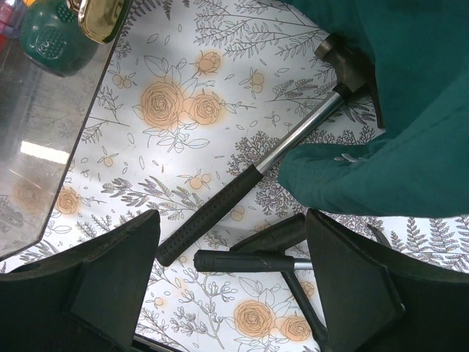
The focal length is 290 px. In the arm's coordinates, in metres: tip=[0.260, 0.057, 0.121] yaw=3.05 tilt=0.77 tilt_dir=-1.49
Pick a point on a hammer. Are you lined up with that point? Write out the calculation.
Hammer: at (354, 69)
Where the gripper would land if it went straight down: (251, 188)
Offset right in the picture ≈ 0.077 m
Offset up in the picture ≈ 0.093 m
Picture right, in the arm's axes = (cos(yaw), sin(yaw)) = (cos(3.05), sin(3.05)) = (-0.996, 0.091)
Picture up, in the arm's axes = (-sin(yaw), cos(yaw)) = (-0.091, -0.996)
Move = offset right · picture right + offset up · picture up = 0.077 · (-0.996, 0.091) + 0.093 · (-0.091, -0.996) = (-0.085, -0.086) m
Goal = tip + move = (0.260, 0.057) + (-0.085, -0.086) = (0.175, -0.029) m
Length of the move = √((-0.085)² + (-0.086)²) = 0.121 m
Lined up (within 0.02 m)? 0.121 ≥ 0.02, so no
